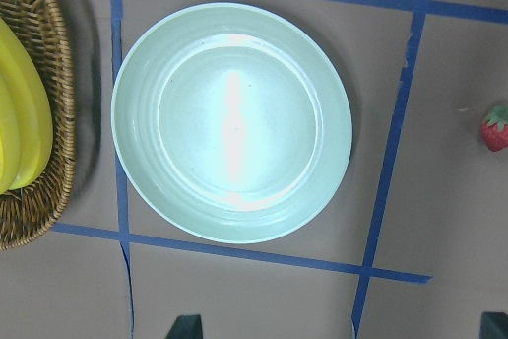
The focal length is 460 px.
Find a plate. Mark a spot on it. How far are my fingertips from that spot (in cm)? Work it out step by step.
Where the fingertips would meet: at (340, 324), depth ≈ 15.9 cm
Plate: at (232, 117), depth ≈ 38.5 cm
Forward = object depth − fingertip depth = 38.5 − 15.9 = 22.6 cm
Right of the fingertips ≈ -7.3 cm
Down from the fingertips ≈ -11.8 cm
Distance = √(forward² + right² + down²) = √(22.6² + (-7.3)² + (-11.8)²) = 26.5 cm
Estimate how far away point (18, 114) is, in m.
0.352
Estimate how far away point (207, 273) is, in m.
0.456
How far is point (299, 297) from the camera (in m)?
0.460
